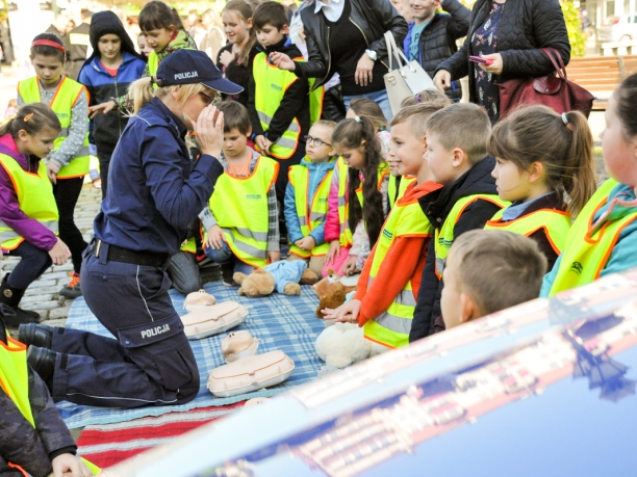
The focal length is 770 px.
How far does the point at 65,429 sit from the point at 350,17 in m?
4.60

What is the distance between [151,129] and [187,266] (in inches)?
96.0

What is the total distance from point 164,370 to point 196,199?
935 millimetres

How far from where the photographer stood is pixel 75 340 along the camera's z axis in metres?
4.11

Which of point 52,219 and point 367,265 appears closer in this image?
point 367,265

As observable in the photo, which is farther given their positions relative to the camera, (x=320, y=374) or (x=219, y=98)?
(x=219, y=98)

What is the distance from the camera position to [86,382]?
387 cm

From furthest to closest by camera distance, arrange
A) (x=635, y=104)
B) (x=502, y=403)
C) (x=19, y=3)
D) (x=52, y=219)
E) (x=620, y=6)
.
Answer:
1. (x=620, y=6)
2. (x=19, y=3)
3. (x=52, y=219)
4. (x=635, y=104)
5. (x=502, y=403)

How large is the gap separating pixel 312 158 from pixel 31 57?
2.56 metres

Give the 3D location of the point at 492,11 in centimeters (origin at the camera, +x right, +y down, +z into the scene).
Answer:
(110, -143, 484)

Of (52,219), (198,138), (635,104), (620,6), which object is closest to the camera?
(635,104)

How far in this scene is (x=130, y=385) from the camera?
3.93 metres

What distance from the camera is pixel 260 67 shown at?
699cm

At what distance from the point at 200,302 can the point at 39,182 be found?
4.56ft

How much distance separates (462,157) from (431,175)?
0.39m

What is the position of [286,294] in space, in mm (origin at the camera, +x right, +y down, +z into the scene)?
(-240, 425, 5800)

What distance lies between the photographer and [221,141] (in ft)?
12.4

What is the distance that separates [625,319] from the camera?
1268 mm

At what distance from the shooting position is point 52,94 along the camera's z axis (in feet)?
21.2

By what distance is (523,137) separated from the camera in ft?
9.62

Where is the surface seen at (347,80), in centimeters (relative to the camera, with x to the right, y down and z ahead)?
(25, -136, 662)

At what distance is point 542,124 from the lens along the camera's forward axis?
9.74 ft

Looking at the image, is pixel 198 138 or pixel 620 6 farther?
pixel 620 6
